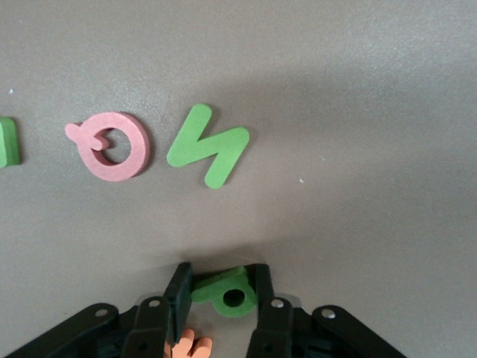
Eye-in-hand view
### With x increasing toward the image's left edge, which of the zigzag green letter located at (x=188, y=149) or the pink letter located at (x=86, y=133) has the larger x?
the pink letter

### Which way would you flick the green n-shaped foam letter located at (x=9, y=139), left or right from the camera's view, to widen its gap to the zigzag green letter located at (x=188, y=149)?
left

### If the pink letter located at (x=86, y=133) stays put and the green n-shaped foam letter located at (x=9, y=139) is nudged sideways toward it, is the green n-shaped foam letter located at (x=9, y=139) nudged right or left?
right

